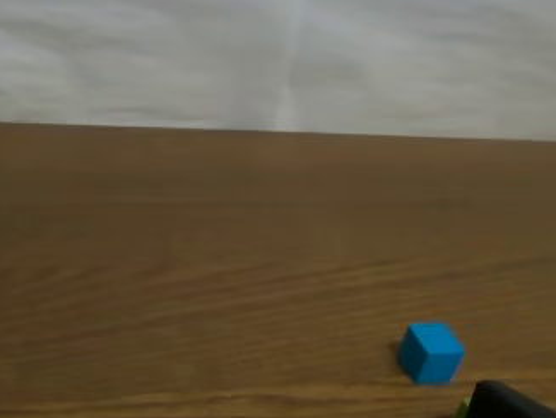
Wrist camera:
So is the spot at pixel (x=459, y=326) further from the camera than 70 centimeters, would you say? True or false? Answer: False.
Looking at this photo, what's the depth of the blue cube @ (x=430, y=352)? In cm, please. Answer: Close to 35.7 centimeters.
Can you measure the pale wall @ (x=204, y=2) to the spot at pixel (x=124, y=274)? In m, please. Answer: I'd say 0.327 meters.
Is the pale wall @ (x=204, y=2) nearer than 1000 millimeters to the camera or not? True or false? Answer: True.
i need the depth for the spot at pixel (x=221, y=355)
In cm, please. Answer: Roughly 35.0 centimeters from the viewpoint.
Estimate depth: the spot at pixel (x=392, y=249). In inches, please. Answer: Looks like 19.8 inches.
